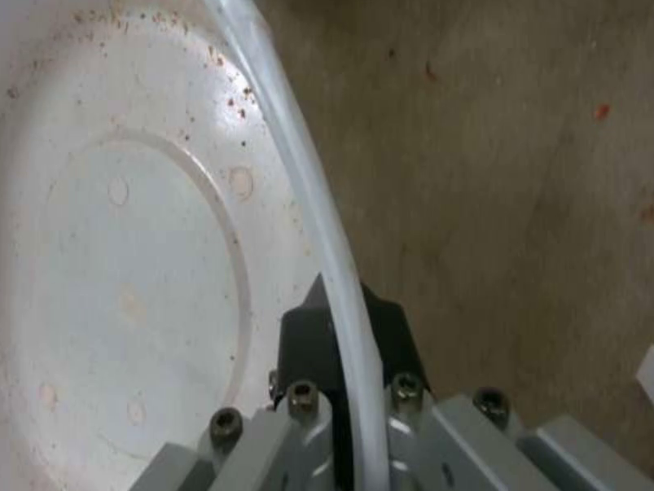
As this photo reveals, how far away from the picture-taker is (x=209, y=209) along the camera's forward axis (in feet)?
0.554

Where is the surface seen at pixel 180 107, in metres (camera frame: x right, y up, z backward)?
(-0.062, 0.043, -0.165)

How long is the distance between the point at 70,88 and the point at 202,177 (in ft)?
0.220

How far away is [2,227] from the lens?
18.1 cm

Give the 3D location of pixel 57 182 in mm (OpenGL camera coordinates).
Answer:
(-126, 22, -178)

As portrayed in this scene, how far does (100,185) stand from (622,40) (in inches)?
28.32

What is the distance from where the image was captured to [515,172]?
68.7cm

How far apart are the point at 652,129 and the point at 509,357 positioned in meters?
0.345

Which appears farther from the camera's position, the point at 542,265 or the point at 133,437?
the point at 542,265

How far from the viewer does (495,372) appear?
764 mm

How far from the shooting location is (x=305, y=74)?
29.02 inches

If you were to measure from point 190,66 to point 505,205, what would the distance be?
2.130ft

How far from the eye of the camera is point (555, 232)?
0.691 meters

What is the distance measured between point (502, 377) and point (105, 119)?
2.507 feet

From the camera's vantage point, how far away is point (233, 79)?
0.524 feet

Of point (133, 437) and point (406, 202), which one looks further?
point (406, 202)

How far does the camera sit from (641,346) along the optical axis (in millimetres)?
693

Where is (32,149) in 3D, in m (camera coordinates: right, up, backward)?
(-0.137, 0.034, -0.176)

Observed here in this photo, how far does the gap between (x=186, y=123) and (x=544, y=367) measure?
0.760m

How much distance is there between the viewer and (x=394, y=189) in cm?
74.1

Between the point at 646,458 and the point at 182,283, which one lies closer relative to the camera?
the point at 182,283
